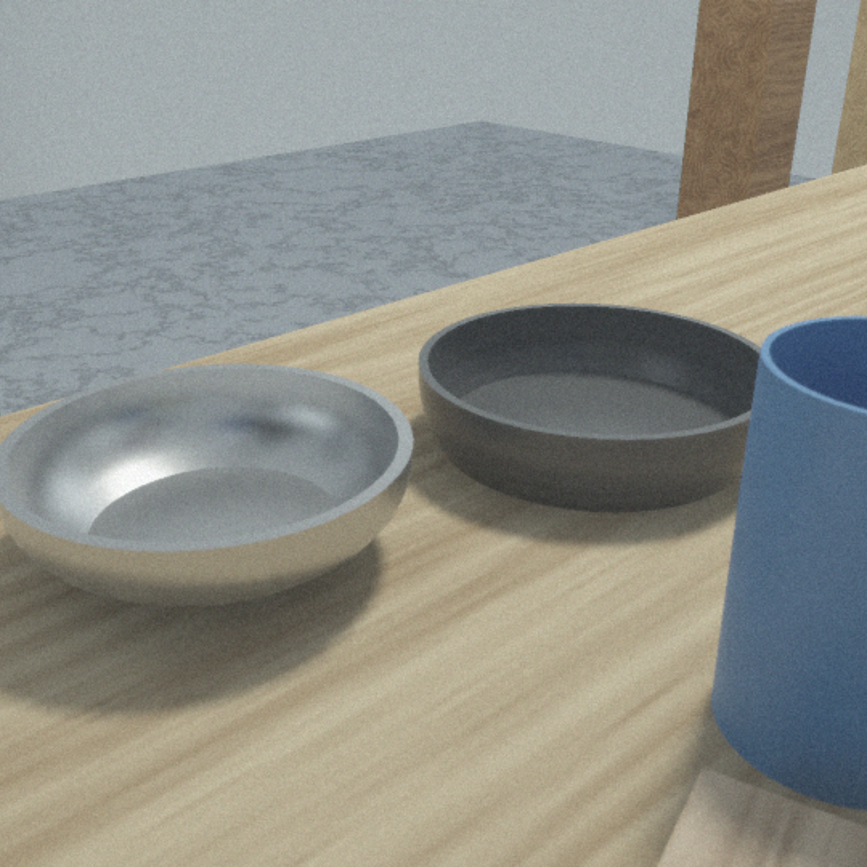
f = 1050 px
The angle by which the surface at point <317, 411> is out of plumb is 20 deg.
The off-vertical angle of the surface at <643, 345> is 11 deg.
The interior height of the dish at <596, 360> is 2.0 cm.
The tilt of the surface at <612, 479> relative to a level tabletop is 79 deg.
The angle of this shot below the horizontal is 26 deg.
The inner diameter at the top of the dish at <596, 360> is 9.0 cm.
